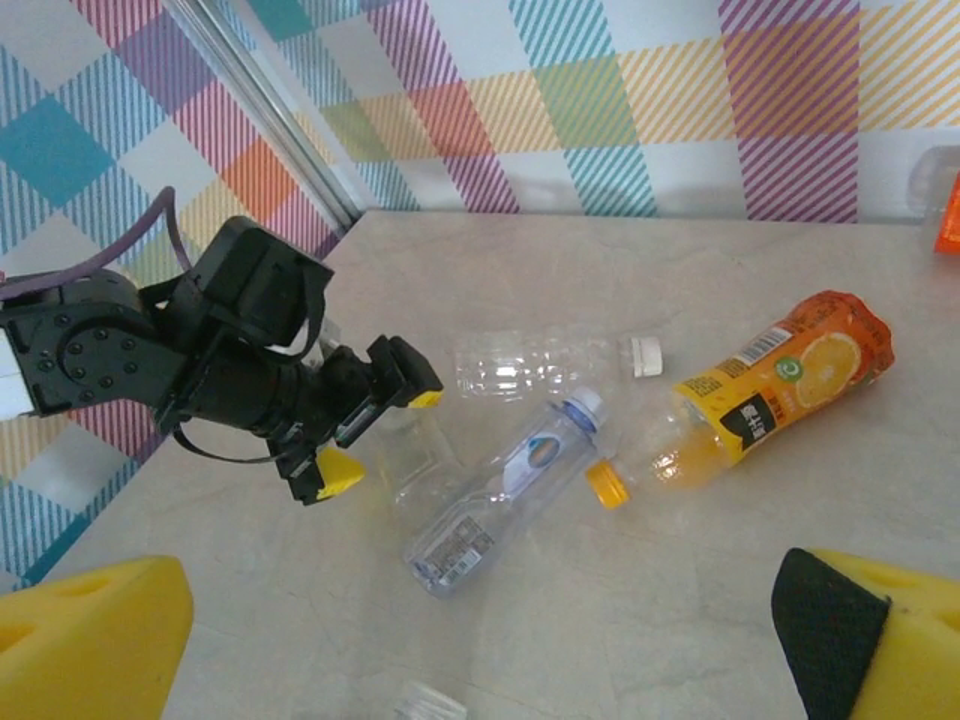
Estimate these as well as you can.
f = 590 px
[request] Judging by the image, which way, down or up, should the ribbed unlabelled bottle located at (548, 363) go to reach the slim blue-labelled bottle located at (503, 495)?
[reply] down
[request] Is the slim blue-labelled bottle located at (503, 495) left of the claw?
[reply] No
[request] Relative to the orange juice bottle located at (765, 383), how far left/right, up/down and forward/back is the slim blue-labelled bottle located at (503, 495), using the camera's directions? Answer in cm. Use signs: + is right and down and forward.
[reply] [-15.6, 8.8, 8.6]
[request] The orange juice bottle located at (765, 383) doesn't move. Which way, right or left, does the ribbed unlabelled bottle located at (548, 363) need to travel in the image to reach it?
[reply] right
